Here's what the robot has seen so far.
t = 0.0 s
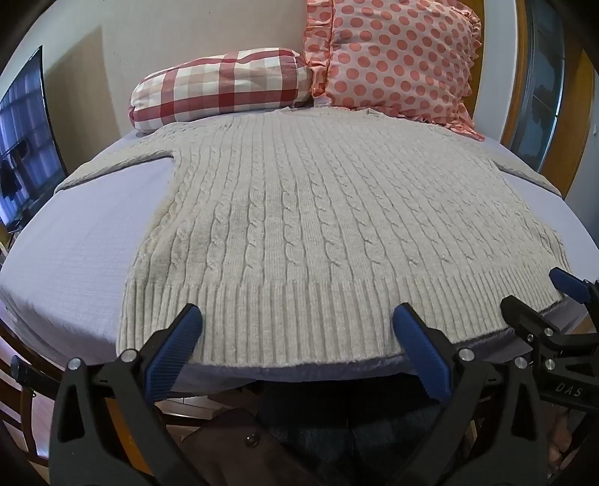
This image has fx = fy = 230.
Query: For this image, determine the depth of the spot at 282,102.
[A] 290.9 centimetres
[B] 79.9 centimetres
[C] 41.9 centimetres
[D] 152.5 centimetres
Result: C
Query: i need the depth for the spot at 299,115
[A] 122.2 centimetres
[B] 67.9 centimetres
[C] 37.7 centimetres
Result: C
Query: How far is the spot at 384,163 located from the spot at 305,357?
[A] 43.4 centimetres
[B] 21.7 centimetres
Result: B
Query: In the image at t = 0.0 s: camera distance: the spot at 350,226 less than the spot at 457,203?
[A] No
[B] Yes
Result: B
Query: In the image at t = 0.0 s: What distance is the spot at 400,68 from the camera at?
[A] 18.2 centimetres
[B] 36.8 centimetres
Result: B
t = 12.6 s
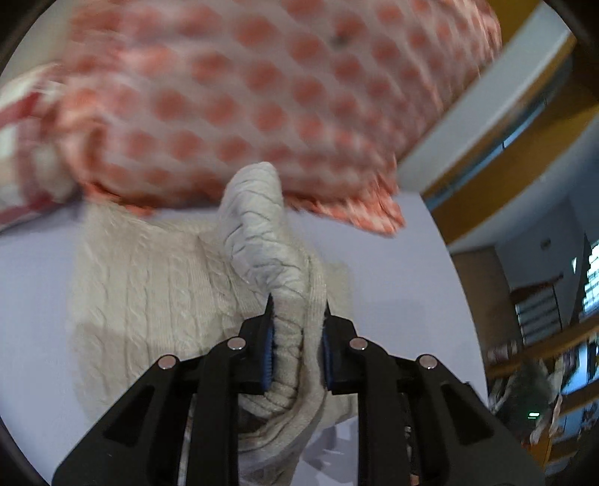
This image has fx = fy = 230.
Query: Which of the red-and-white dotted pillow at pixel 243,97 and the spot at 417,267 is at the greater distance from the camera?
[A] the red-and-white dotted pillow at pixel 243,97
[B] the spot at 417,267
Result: B
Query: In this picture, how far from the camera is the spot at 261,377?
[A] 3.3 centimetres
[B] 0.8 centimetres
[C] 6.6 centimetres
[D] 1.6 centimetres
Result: C
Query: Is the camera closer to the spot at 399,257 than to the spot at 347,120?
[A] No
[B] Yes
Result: A
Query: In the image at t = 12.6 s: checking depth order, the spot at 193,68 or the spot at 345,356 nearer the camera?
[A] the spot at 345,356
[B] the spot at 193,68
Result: A
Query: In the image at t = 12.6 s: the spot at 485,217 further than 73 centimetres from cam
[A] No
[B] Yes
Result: B
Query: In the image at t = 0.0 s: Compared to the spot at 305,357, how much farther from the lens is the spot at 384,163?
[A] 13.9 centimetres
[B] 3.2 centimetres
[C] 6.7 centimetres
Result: A
